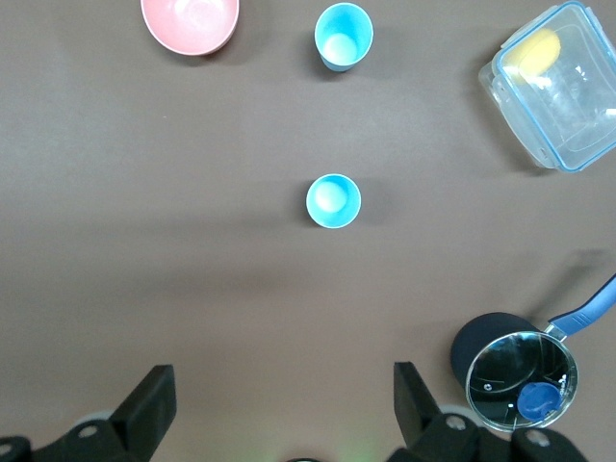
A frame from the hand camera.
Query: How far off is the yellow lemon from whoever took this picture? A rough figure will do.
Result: About 511mm.
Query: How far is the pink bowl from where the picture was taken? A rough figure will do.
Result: About 552mm.
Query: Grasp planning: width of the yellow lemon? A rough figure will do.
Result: About 55mm.
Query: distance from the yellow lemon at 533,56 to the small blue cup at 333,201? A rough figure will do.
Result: About 346mm.
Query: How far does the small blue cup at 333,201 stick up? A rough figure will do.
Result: About 49mm.
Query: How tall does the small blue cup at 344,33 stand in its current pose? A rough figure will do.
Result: About 51mm.
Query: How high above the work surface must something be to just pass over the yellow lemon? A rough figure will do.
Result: About 57mm.
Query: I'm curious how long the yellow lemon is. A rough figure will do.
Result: About 80mm.
